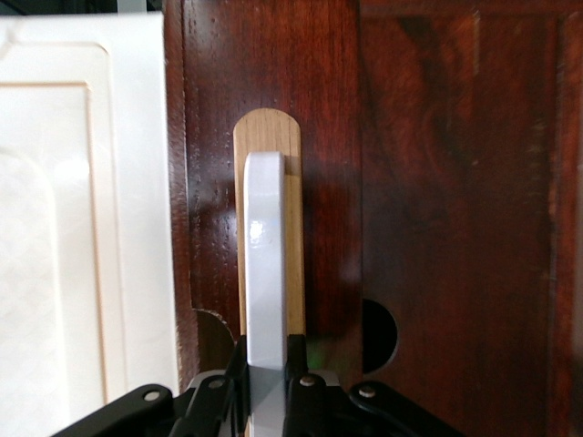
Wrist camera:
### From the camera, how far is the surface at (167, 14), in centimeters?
It's about 16.9 cm away.

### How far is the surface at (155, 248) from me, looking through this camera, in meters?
It's 0.184 m away.

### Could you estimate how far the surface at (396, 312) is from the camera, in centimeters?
Around 18.0 cm.

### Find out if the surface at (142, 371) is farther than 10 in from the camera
no

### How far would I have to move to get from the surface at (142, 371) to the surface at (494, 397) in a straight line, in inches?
I get 7.4 in.

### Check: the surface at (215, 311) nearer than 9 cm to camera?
no

